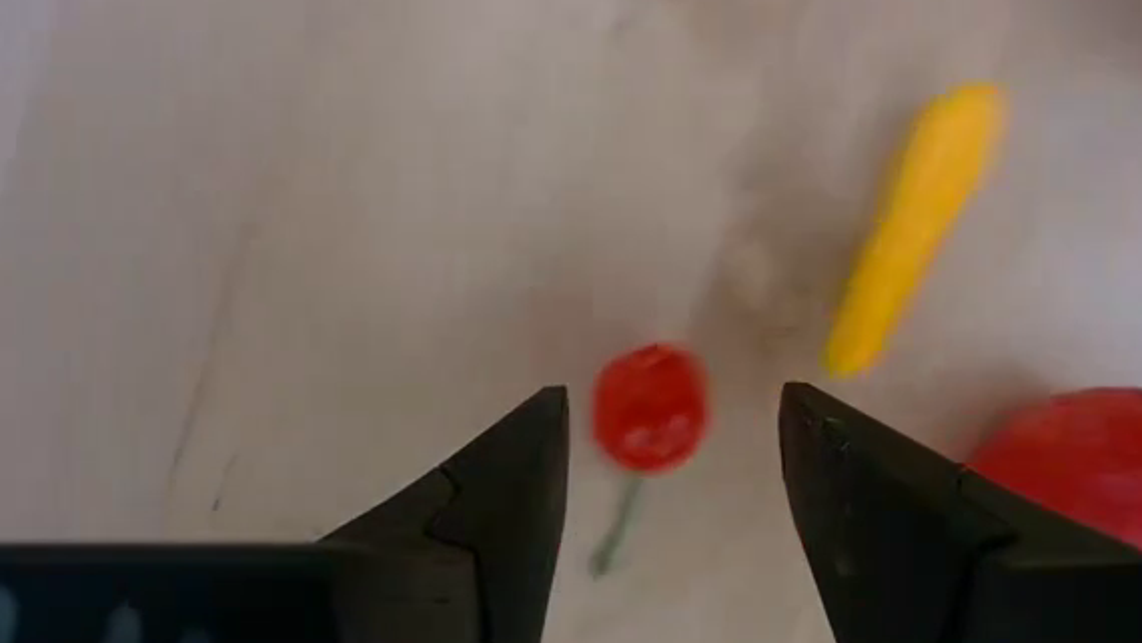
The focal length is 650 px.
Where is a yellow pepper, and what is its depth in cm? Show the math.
Location: (914, 225)
Edge pixels: (830, 373), (982, 84)
Span in pixels = sqrt((982 - 830)^2 + (373 - 84)^2) = 327 px
Physical span: about 6.8 cm
Depth = focal length * physical span / span in pixels = 650 * 6.8 / 327 = 13.5 cm
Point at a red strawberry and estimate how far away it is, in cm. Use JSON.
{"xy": [1112, 473], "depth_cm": 11.1}
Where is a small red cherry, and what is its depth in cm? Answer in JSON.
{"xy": [650, 409], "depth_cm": 11.2}
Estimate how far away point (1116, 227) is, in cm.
14.1
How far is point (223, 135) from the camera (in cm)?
12.4
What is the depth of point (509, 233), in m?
0.130
